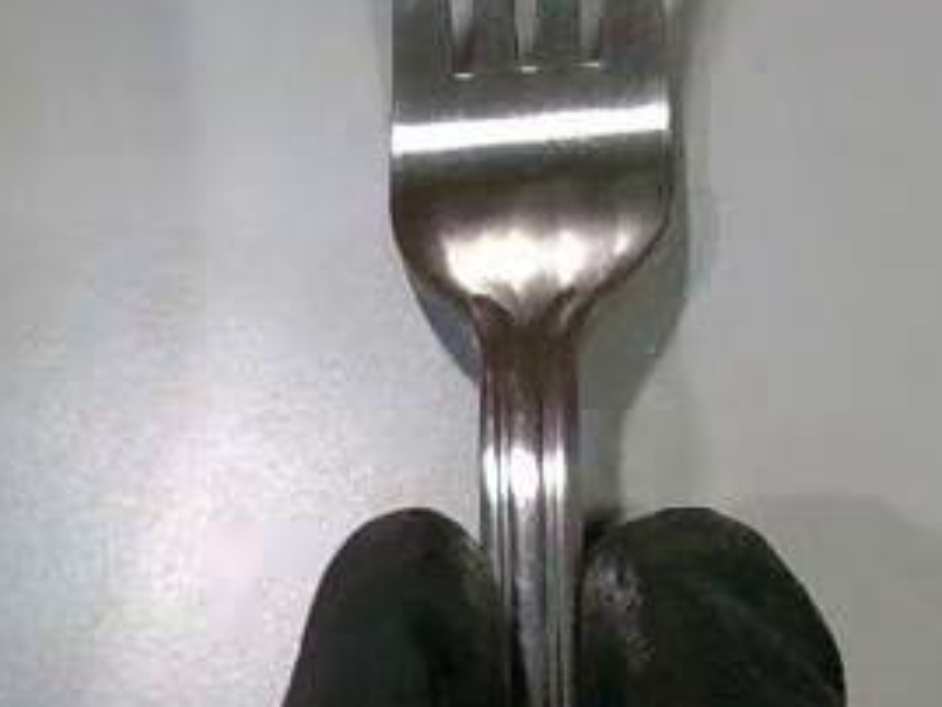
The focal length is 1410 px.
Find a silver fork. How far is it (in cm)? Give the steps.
Position in the image: (527, 117)
Endpoints: (405, 255), (650, 245)
Span in the image = √((650 − 405)² + (255 − 245)²) = 245 px
Actual span ≈ 1.9 cm
Distance from the camera = focal length × actual span / span in the image = 1410 × 1.9 / 245 = 10.9 cm
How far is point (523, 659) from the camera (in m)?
0.095
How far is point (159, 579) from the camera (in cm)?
11.2
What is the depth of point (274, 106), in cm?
12.7
